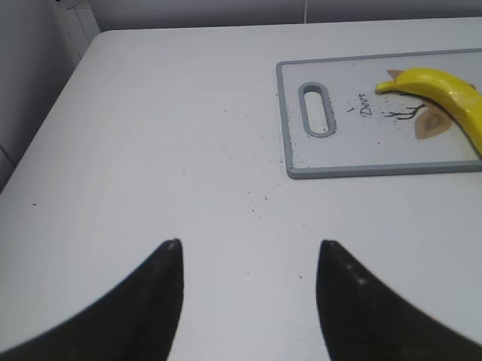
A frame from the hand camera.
the board near (353, 171) left-right relation to gripper: right
the board near (353, 171) offset from the gripper tips along pointing direction (mm): 296
